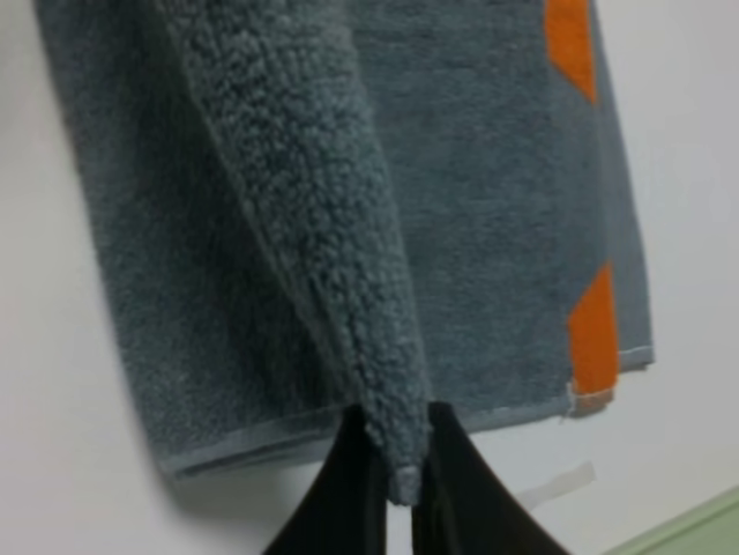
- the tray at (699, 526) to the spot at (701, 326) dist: 3.0 inches
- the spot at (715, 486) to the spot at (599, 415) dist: 2.2 inches
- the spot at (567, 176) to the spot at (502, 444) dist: 3.9 inches
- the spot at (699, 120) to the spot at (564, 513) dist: 6.3 inches
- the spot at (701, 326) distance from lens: 10.9 inches
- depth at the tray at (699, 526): 10.6 inches
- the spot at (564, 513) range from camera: 10.2 inches
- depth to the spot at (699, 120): 11.1 inches
